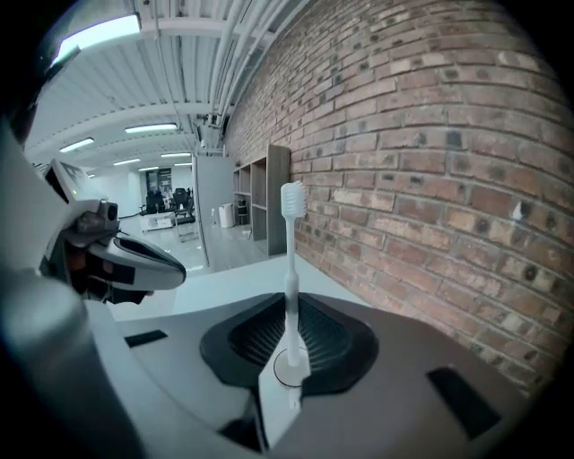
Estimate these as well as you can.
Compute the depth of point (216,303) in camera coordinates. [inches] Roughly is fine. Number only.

16

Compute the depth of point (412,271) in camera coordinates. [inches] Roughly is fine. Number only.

11

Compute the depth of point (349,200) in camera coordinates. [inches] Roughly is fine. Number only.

17

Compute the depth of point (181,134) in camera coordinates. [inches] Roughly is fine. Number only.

108

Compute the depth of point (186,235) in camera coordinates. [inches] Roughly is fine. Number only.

109

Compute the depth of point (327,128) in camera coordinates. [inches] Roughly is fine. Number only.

17

